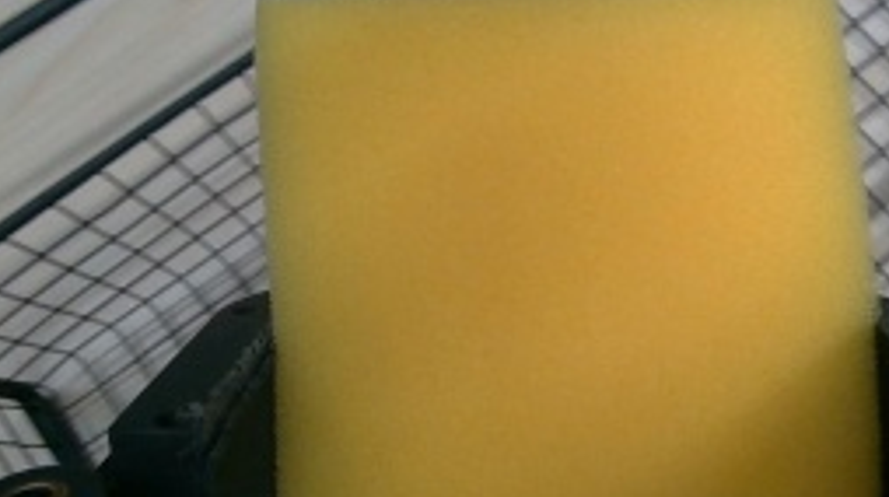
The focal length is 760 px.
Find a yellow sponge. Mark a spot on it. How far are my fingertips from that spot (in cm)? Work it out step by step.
Where the fingertips would meet: at (562, 334), depth ≈ 11.4 cm
Yellow sponge: at (572, 271), depth ≈ 8.1 cm
Forward = object depth − fingertip depth = 8.1 − 11.4 = -3.3 cm
Right of the fingertips ≈ -0.2 cm
Down from the fingertips ≈ -0.9 cm
Straight-line distance = √(forward² + right² + down²) = √((-3.3)² + (-0.2)² + (-0.9)²) = 3.4 cm
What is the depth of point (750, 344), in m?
0.082
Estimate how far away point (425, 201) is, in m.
0.081
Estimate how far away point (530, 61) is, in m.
0.082
